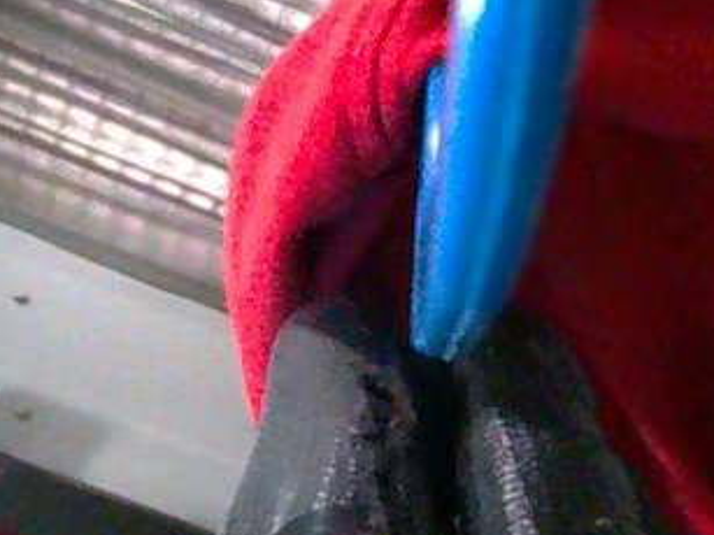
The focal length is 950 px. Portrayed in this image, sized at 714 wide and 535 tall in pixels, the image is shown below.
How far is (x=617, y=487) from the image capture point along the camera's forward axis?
2.56 inches

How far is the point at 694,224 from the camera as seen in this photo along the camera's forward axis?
0.346 ft

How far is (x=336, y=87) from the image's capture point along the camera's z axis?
0.081 metres

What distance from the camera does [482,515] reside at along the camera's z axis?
6.6 cm

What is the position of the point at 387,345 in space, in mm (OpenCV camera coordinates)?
(3, 7, 78)

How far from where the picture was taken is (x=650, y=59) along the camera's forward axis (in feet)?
0.279

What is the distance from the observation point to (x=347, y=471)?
65 millimetres

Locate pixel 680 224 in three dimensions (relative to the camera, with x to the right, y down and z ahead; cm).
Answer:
(3.6, -0.5, 10.5)

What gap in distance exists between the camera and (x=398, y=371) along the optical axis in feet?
0.247

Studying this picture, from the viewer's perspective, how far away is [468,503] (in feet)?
0.224

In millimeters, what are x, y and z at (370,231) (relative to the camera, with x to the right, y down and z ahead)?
(1, -3, 89)

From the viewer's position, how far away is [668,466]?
0.327 ft
